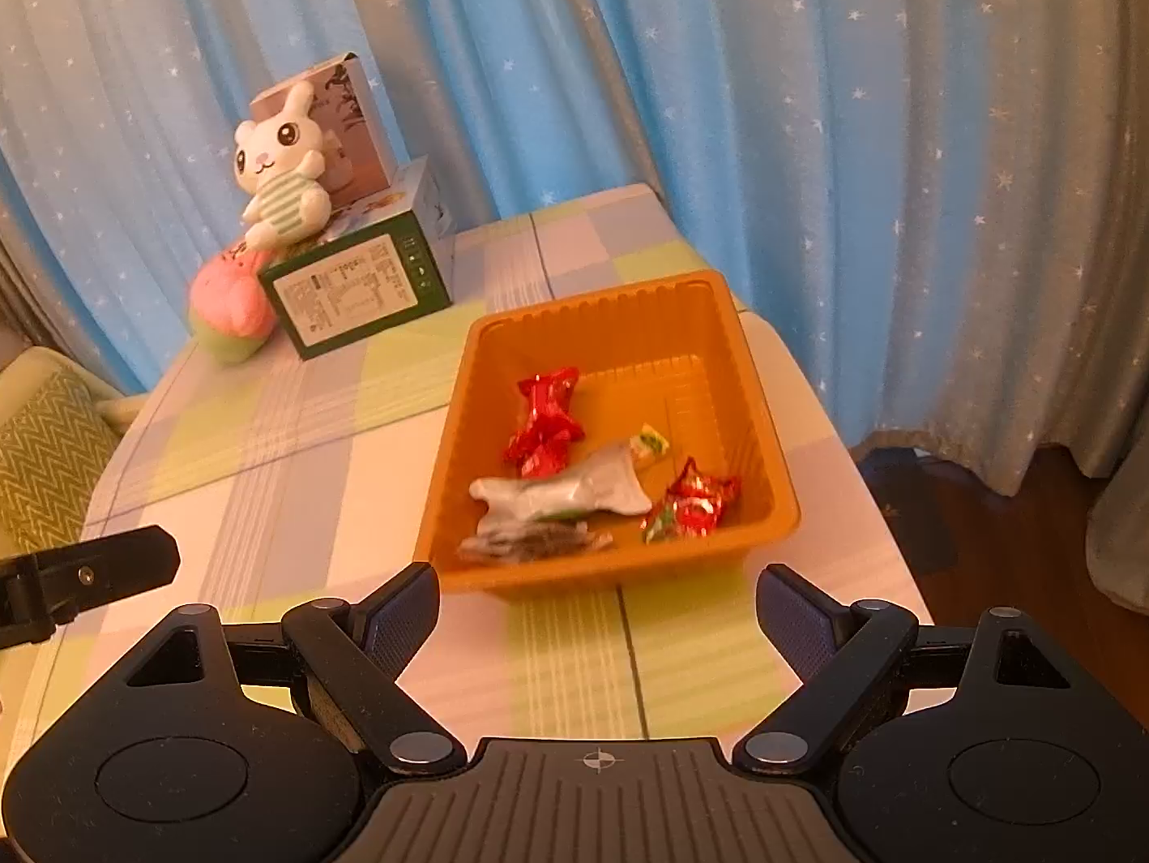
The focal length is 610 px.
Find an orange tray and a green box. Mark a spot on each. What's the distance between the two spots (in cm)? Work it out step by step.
Orange tray: pixel (660, 354), depth ~ 51.4 cm
Green box: pixel (377, 270), depth ~ 63.4 cm
Gap in the image plane ~ 32.0 cm
Depth gap = 63.4 - 51.4 = 12.0 cm
Distance = sqrt(gap in the image plane**2 + depth gap**2) = sqrt(32.0**2 + 12.0**2) = 34.2 cm
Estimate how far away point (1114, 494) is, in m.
0.914
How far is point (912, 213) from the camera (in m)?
0.876
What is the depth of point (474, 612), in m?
0.377
